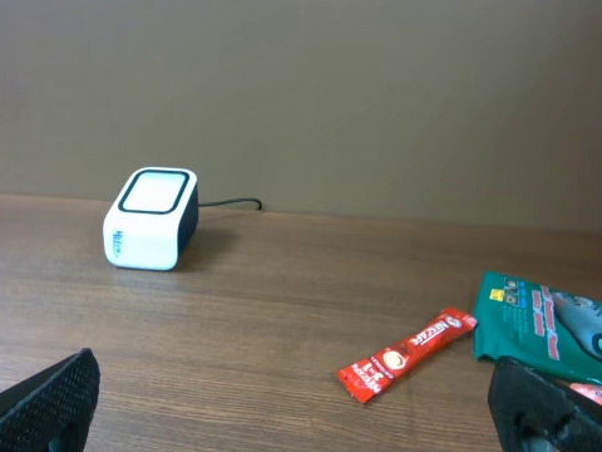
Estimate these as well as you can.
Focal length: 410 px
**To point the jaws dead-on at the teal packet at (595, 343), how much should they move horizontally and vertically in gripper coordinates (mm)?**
It's 265 mm to the right and 174 mm down in the gripper's frame.

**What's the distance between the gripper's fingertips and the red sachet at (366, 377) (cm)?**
approx 25.9 cm

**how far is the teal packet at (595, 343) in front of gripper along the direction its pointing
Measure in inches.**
8.4 in in the pointing direction.

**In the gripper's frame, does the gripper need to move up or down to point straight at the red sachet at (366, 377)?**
In the gripper's own frame, pointing straight at the red sachet at (366, 377) requires the gripper to move down.

